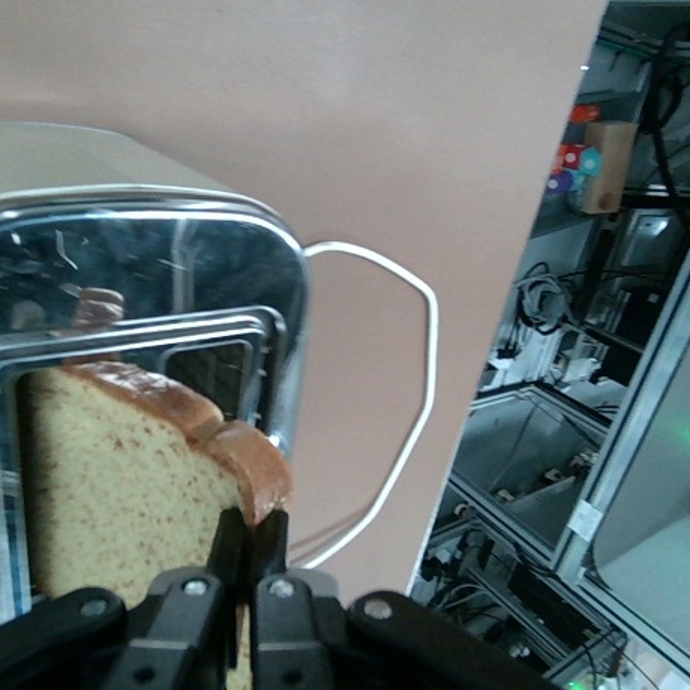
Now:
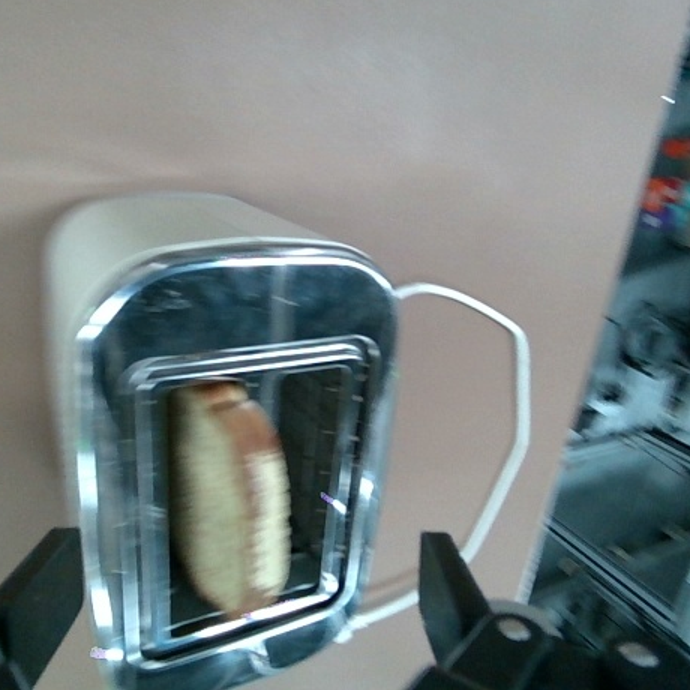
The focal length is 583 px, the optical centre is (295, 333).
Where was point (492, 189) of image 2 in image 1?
[411, 142]
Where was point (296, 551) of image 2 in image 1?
hidden
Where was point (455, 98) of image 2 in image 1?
[376, 36]
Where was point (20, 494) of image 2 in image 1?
out of view
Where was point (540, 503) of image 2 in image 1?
[445, 461]
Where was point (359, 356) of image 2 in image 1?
[262, 329]
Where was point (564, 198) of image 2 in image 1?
[482, 156]
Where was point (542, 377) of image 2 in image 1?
[450, 339]
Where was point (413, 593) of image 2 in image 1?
[316, 555]
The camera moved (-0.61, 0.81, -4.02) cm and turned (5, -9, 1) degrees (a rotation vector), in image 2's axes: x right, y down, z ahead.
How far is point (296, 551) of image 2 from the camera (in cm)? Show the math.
Same point in image 1: hidden, so can't triangulate
Depth by eye ≈ 33.6 cm
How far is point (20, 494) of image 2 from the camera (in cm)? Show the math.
Same point in image 1: out of view, so can't triangulate
Depth by eye ≈ 41.5 cm
